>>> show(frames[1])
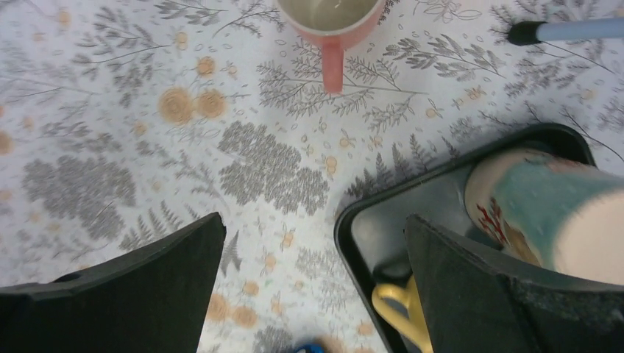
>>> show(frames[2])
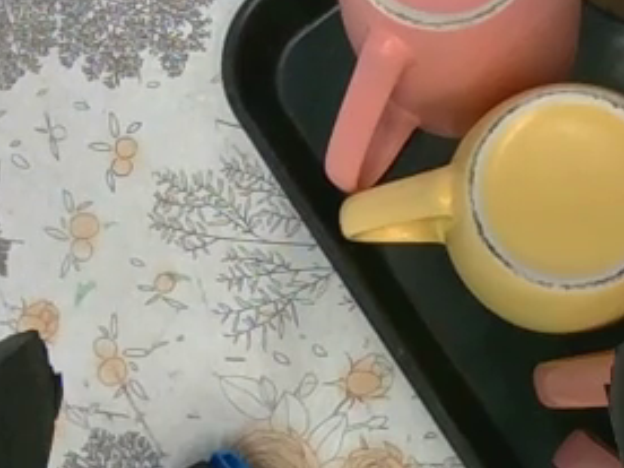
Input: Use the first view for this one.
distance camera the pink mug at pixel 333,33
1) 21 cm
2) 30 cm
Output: 1)
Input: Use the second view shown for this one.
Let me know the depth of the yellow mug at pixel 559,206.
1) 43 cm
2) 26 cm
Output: 2)
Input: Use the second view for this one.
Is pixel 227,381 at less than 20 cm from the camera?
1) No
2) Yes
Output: 1)
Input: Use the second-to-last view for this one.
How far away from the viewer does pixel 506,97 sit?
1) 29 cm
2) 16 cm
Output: 1)
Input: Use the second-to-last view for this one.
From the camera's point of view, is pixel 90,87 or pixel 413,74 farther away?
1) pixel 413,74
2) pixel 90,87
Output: 2)
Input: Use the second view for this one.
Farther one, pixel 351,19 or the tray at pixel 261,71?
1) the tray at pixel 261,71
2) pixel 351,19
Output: 1)
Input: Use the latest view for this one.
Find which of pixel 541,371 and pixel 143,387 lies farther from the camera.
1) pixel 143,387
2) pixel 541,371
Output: 1)
